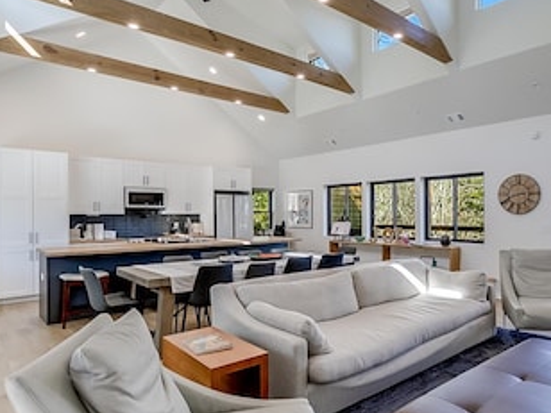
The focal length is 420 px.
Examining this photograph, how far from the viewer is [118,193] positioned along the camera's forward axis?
7.85 metres

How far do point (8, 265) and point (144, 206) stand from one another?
2.21m

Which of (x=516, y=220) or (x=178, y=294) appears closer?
(x=178, y=294)

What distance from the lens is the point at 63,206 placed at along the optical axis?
7.04 meters

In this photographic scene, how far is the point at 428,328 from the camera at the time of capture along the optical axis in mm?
3144

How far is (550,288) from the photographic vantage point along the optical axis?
159 inches

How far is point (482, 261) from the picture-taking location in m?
6.03

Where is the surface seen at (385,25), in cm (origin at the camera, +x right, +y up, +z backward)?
(119, 189, -436)

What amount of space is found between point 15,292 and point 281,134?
529 cm

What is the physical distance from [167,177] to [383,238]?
4.22m

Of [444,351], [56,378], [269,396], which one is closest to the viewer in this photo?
[56,378]

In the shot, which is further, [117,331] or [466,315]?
[466,315]

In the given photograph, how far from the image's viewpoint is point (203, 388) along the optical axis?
6.63ft

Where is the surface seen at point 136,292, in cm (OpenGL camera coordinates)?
(-163, -105, -538)

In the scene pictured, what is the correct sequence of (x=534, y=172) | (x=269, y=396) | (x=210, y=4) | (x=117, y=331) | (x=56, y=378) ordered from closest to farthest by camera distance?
(x=56, y=378) → (x=117, y=331) → (x=269, y=396) → (x=534, y=172) → (x=210, y=4)

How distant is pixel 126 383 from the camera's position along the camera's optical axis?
1.44 metres

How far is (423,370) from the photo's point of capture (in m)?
3.25

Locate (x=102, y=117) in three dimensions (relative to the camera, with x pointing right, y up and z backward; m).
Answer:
(-2.95, 1.57, -7.89)

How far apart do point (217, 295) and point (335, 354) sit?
0.96m

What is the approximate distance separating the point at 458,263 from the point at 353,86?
317 cm

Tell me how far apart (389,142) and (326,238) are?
95.4 inches

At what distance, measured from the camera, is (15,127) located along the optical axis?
710cm
